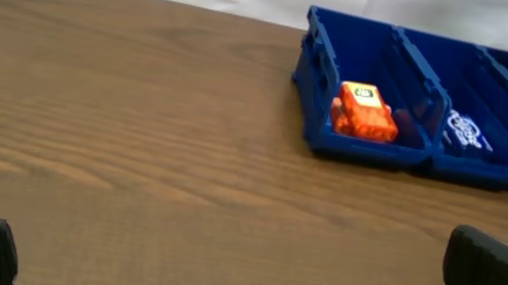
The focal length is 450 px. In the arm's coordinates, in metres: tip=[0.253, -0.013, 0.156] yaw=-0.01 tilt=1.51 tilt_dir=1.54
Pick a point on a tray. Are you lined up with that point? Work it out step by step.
Tray: pixel (451, 133)
Going straight down, the gripper lands: below the picture
Gap right in the picture ≈ 0.226 m
Gap up in the picture ≈ 0.272 m
Picture right, in the arm's axes = (cos(yaw), sin(yaw)) = (cos(-0.01), sin(-0.01)) = (1.000, -0.010)
Picture up, in the arm's axes = (-sin(yaw), cos(yaw)) = (0.010, 1.000)
Move = gap right * picture right + gap up * picture up = 0.226 * (1.000, -0.010) + 0.272 * (0.010, 1.000) = (0.229, 0.270) m
Goal = tip + move = (0.253, -0.013) + (0.229, 0.270) = (0.482, 0.257) m
Distance to move = sqrt(0.229^2 + 0.270^2) = 0.354 m
Lined up (within 0.02 m)? 0.354 >= 0.02, so no
